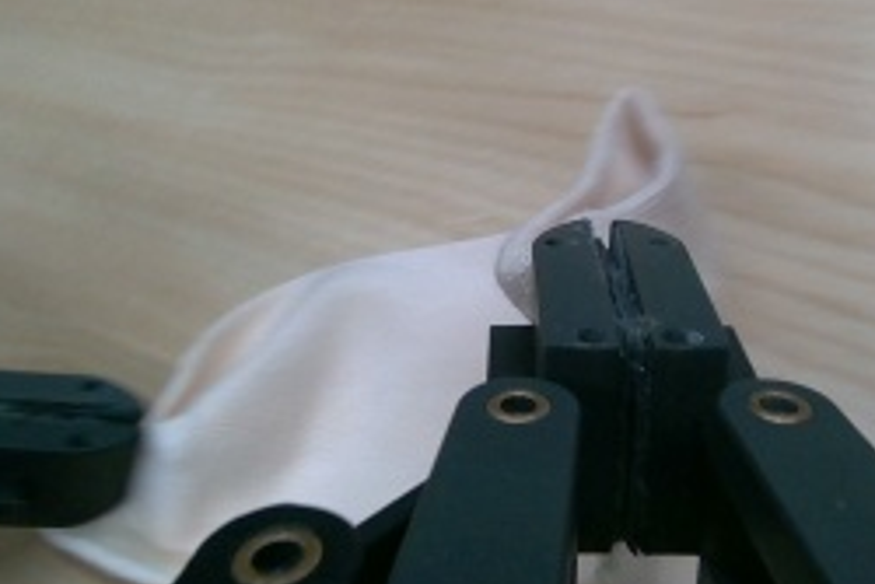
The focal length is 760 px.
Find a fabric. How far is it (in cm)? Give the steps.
Pixel: (302, 410)
Endpoints: (61, 545), (692, 195)
Size in pixels = sqrt((692 - 61)^2 + (545 - 195)^2) = 722 px
Actual size ≈ 15.0 cm
Distance = focal length * actual size / size in pixels = 760 * 15.0 / 722 = 15.8 cm
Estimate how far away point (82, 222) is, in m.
0.21
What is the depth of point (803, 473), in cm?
6.4
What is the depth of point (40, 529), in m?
0.15
